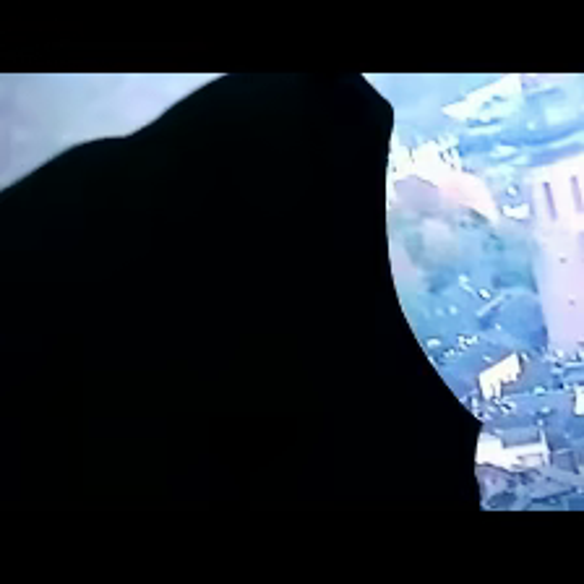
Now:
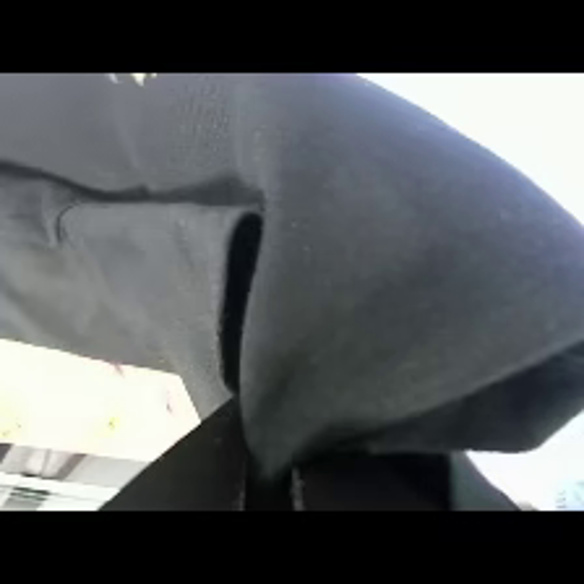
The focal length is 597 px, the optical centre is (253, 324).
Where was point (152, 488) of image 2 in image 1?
on the gripper
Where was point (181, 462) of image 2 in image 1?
on the gripper
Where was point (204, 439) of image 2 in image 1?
on the gripper
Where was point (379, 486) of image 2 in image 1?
on the gripper
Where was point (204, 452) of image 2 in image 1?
on the gripper
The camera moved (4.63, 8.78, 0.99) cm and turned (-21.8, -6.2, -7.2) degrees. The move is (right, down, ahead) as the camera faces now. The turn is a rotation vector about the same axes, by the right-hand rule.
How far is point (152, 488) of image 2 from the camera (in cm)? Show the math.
Same point in image 1: it moves with the camera, so can't triangulate
Depth by eye ≈ 10.6 cm
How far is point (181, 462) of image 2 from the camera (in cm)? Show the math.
Same point in image 1: it moves with the camera, so can't triangulate
Depth by eye ≈ 11.5 cm
